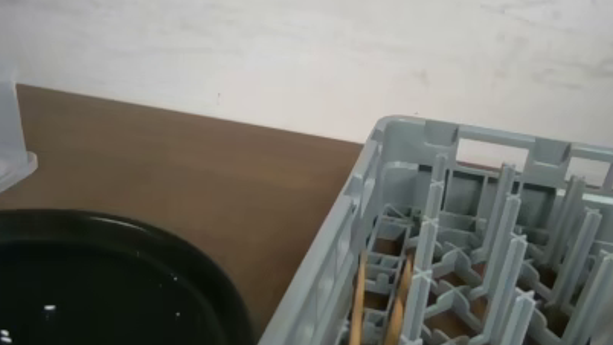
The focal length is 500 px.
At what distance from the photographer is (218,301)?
35.1 cm

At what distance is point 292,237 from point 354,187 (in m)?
0.14

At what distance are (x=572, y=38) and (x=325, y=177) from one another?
1.026 ft

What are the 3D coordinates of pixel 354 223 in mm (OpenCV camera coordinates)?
(33, 35, 333)

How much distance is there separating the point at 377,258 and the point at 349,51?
30.1 cm

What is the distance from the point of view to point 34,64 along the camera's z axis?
763 millimetres

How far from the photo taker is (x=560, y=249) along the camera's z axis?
39.8 cm

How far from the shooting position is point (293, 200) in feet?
1.67

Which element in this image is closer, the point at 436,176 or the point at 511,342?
the point at 511,342

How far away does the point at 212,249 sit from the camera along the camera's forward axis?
1.411ft

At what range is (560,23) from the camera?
0.52 meters

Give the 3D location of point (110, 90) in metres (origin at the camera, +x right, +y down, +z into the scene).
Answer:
(-0.277, -0.115, 0.740)

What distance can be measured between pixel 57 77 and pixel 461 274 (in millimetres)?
647

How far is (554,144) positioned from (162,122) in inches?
19.04

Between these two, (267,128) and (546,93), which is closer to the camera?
(546,93)

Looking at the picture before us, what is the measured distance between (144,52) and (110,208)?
0.29 m

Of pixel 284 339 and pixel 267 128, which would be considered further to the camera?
pixel 267 128

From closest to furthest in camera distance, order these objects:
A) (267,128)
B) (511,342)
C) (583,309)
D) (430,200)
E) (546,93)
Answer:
(511,342) → (583,309) → (430,200) → (546,93) → (267,128)

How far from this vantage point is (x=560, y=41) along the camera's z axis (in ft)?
1.74

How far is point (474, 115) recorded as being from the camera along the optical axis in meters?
0.59

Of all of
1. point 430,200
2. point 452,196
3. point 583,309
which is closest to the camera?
point 583,309

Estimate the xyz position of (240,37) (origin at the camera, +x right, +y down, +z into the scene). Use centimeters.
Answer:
(-8.2, -17.0, 64.5)

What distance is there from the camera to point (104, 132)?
64.2cm
